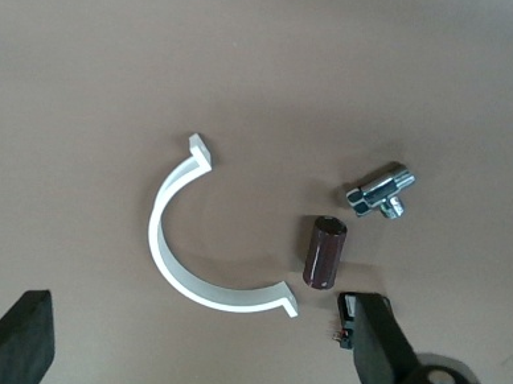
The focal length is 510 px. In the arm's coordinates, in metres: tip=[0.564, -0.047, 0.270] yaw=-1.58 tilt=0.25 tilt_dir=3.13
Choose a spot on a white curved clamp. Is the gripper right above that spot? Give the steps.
White curved clamp: at (226, 300)
Going straight down, the gripper lands at: (221, 92)
Error right in the picture ≈ -0.001 m
Error up in the picture ≈ -0.202 m
Picture right, in the arm's axes = (cos(yaw), sin(yaw)) = (cos(-1.58), sin(-1.58)) = (-0.009, -1.000)
Picture up, in the arm's axes = (-sin(yaw), cos(yaw)) = (1.000, -0.009)
Move = error right · picture right + error up · picture up = -0.001 · (-0.009, -1.000) + (-0.202) · (1.000, -0.009) = (-0.202, 0.003) m
Goal = tip + move = (0.564, -0.047) + (-0.202, 0.003) = (0.362, -0.044) m
Length of the move = √((-0.202)² + 0.003²) = 0.202 m
Lined up (within 0.02 m)? 0.202 ≥ 0.02, so no
